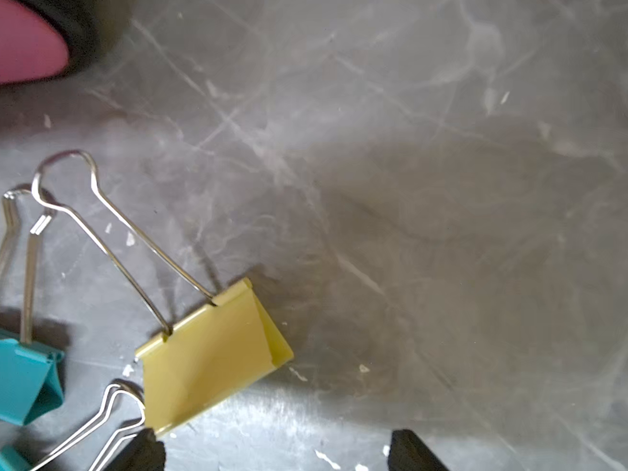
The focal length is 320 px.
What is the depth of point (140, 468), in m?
0.086
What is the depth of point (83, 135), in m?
0.124
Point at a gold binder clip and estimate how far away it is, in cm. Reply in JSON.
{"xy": [208, 355], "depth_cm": 11.2}
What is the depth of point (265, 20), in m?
0.111
